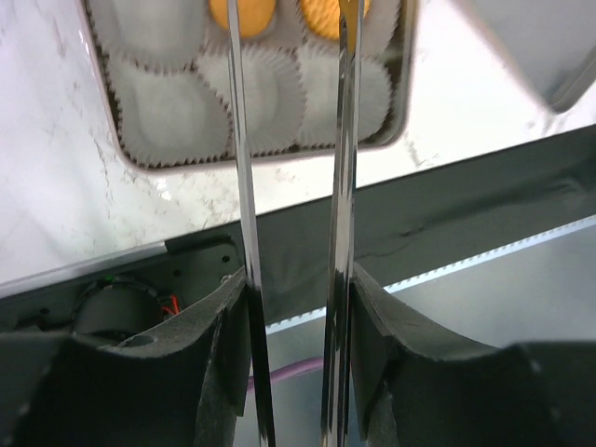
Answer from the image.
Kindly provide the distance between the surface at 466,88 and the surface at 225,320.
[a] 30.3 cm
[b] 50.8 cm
a
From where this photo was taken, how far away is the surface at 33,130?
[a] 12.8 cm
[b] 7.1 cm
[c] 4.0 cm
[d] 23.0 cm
d
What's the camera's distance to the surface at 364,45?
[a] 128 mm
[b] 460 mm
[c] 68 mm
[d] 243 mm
d
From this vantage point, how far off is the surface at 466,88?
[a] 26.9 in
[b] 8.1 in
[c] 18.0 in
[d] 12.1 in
d
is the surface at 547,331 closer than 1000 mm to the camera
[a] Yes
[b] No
a
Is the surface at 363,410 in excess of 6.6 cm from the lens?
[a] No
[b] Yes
b
